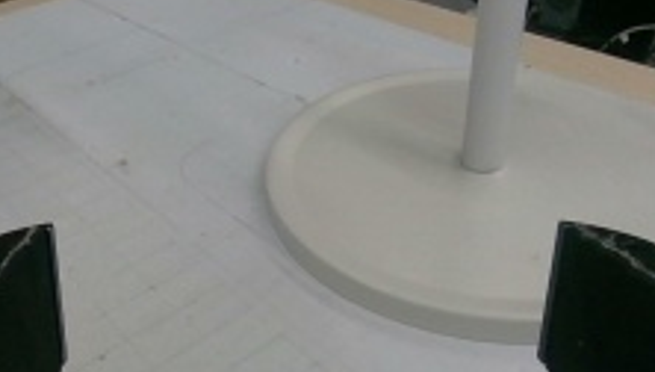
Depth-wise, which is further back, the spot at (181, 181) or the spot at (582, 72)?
The spot at (582, 72) is deeper.

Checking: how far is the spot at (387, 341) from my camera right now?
I'd estimate 24.1 centimetres.

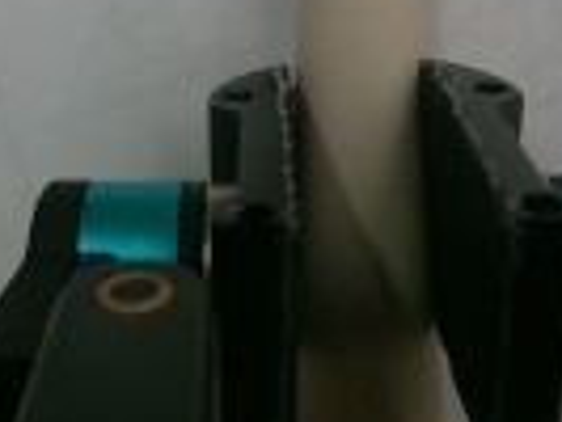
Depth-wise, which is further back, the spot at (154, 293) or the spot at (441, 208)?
The spot at (441, 208) is deeper.

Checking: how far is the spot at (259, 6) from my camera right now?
I'd estimate 11.8 centimetres.

